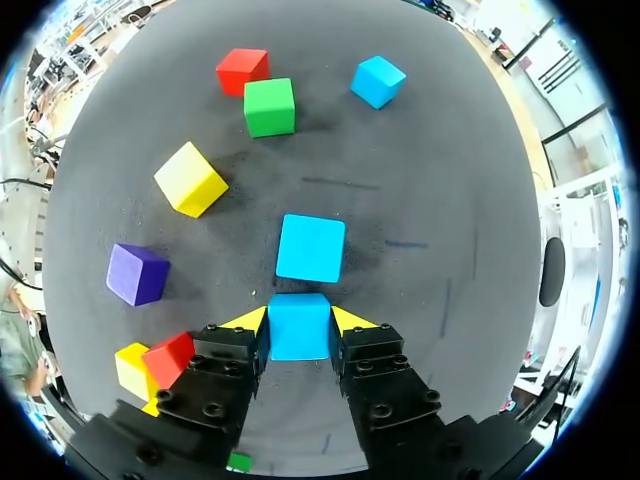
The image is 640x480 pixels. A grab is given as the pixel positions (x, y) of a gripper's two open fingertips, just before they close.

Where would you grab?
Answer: [[169, 213], [227, 158]]

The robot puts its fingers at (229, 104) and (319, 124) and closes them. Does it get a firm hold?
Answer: Yes

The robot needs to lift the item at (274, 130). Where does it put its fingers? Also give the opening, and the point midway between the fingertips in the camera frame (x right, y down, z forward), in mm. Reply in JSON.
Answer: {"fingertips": [[233, 120], [308, 111]], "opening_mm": 53, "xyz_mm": [-25, -83, 129]}

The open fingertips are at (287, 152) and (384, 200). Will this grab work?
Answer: No

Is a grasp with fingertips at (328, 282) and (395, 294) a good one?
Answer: No

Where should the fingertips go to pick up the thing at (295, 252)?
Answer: [[262, 246], [352, 252]]

